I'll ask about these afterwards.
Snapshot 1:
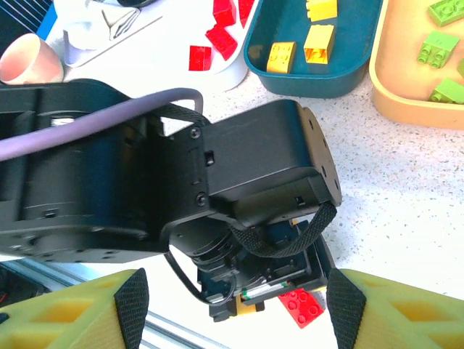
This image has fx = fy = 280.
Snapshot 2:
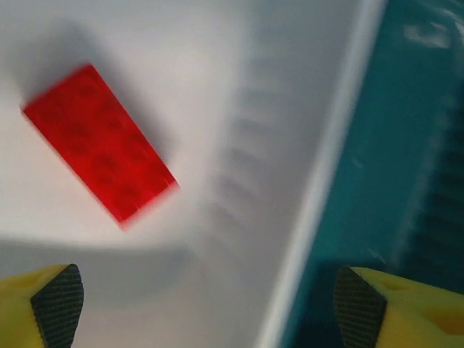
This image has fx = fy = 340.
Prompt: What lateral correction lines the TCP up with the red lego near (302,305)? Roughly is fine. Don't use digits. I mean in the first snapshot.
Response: right seven centimetres

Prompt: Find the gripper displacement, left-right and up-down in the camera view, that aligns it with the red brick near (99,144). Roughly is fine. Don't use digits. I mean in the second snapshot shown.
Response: left four centimetres, then up two centimetres

